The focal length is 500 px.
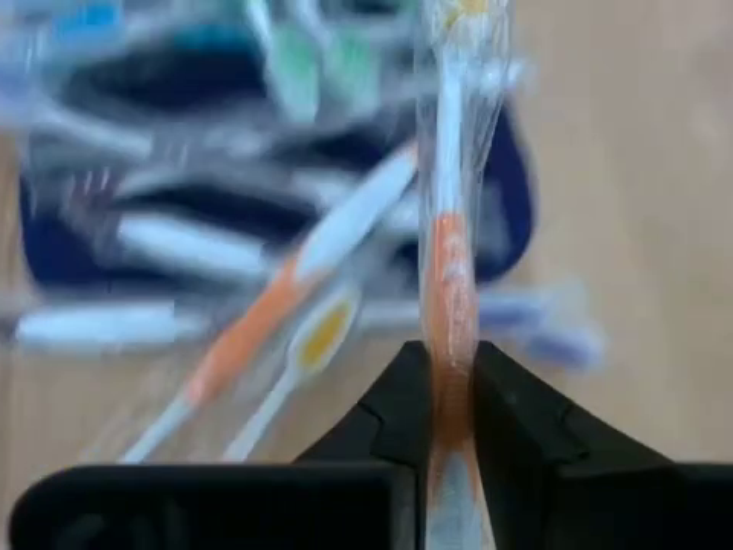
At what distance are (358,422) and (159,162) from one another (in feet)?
0.47

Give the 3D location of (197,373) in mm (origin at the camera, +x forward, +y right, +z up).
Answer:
(170, -57, -33)

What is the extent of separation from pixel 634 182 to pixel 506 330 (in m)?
0.10

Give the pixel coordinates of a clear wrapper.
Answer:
[449,182]

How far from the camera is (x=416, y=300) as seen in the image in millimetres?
177

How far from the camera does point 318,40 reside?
0.665 feet

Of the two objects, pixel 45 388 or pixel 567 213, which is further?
pixel 567 213

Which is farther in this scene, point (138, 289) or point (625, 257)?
point (625, 257)

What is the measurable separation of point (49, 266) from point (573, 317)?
19.1 cm

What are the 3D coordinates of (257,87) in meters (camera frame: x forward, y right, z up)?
(0.195, -0.042, 0.073)

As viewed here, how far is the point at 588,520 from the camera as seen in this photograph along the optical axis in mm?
48

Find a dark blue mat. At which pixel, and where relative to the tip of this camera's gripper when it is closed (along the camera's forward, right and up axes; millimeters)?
(507, 214), offset (87, 40, 43)

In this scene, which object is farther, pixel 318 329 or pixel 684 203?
pixel 684 203

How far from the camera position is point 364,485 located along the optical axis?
0.112 ft

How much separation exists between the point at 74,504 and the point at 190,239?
0.485 feet

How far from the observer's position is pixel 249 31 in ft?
0.64

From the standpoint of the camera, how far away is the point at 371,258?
17.8cm

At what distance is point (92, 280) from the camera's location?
17.4 centimetres

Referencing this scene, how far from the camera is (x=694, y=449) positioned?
17.4cm
